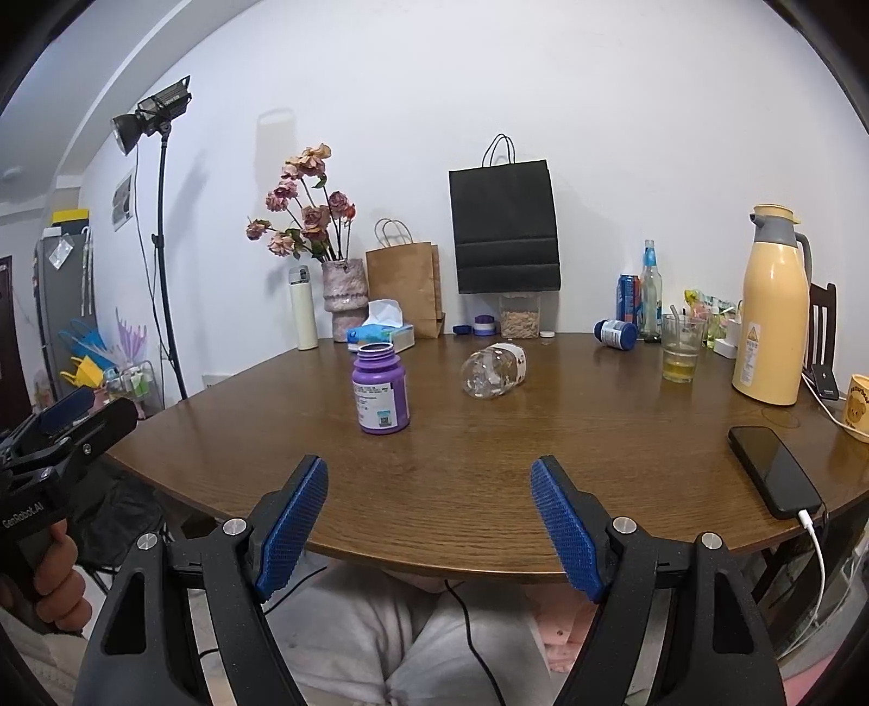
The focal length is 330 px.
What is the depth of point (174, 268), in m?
1.21
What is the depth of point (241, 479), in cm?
29.6
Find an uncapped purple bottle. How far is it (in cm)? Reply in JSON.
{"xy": [382, 389], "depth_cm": 36.7}
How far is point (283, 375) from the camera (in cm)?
66.5
